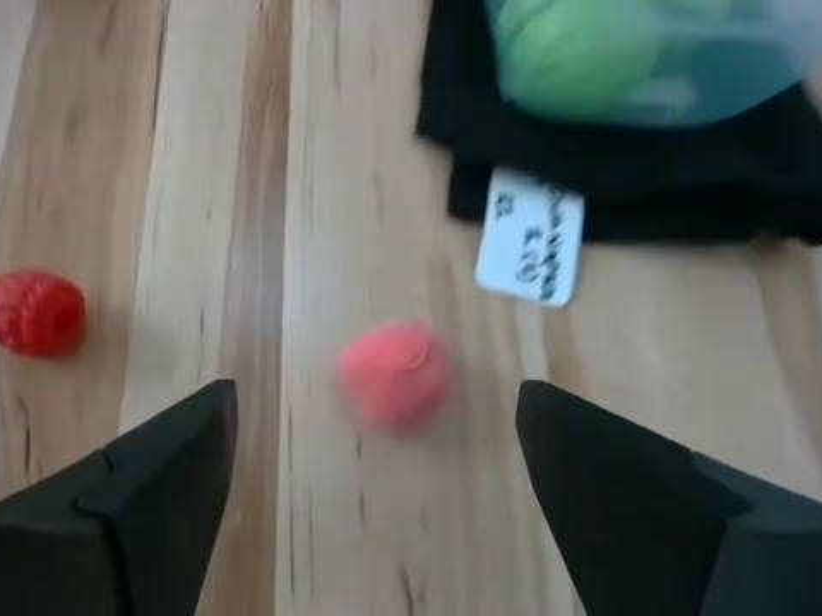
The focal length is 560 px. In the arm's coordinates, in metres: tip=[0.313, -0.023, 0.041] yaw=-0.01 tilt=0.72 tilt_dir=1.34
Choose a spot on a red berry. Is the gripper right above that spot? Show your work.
Red berry: at (29, 312)
Where the gripper would land: (336, 445)
Offset right in the picture ≈ -0.082 m
Offset up in the picture ≈ 0.028 m
Picture right, in the arm's axes = (cos(yaw), sin(yaw)) = (cos(-0.01), sin(-0.01)) = (1.000, -0.010)
Picture up, in the arm's axes = (-sin(yaw), cos(yaw)) = (0.010, 1.000)
Move = offset right · picture right + offset up · picture up = -0.082 · (1.000, -0.010) + 0.028 · (0.010, 1.000) = (-0.082, 0.029) m
New position = tip + move = (0.313, -0.023) + (-0.082, 0.029) = (0.231, 0.006) m
Length of the move = √((-0.082)² + 0.029²) = 0.087 m
Lined up (within 0.02 m)? 0.087 ≥ 0.02, so no
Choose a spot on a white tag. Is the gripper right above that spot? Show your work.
White tag: at (533, 236)
Where the gripper would land: (336, 445)
Offset right in the picture ≈ 0.069 m
Offset up in the picture ≈ 0.073 m
Picture right, in the arm's axes = (cos(yaw), sin(yaw)) = (cos(-0.01), sin(-0.01)) = (1.000, -0.010)
Picture up, in the arm's axes = (-sin(yaw), cos(yaw)) = (0.010, 1.000)
Move = offset right · picture right + offset up · picture up = 0.069 · (1.000, -0.010) + 0.073 · (0.010, 1.000) = (0.070, 0.072) m
New position = tip + move = (0.313, -0.023) + (0.070, 0.072) = (0.383, 0.049) m
Length of the move = √(0.070² + 0.072²) = 0.100 m
Lined up (within 0.02 m)? 0.100 ≥ 0.02, so no
